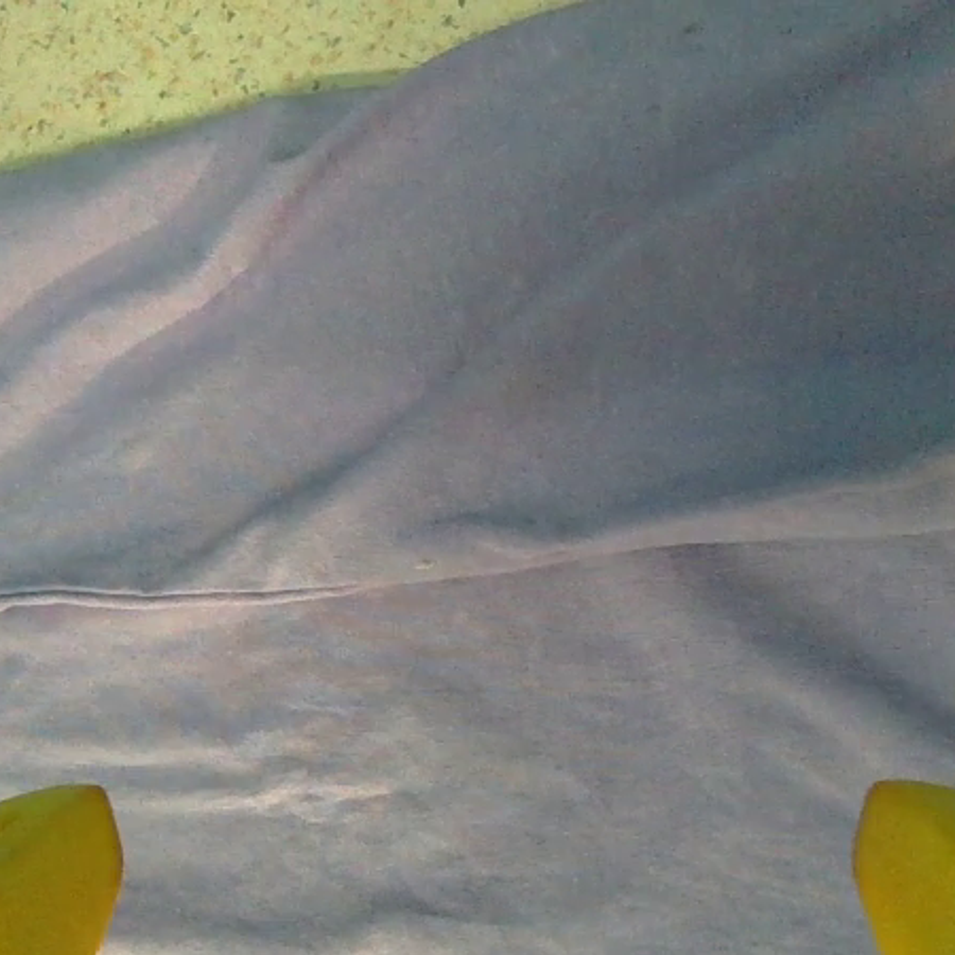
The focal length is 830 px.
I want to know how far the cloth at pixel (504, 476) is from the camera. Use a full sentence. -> Measured from the camera, the cloth is 194 millimeters away.
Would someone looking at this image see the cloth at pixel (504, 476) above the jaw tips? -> Yes.
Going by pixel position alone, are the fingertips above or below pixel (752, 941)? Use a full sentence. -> In the image, the fingertips are above pixel (752, 941).
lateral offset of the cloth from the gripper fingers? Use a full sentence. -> The lateral shift required before the jaws line up with the cloth is 6 millimeters right.
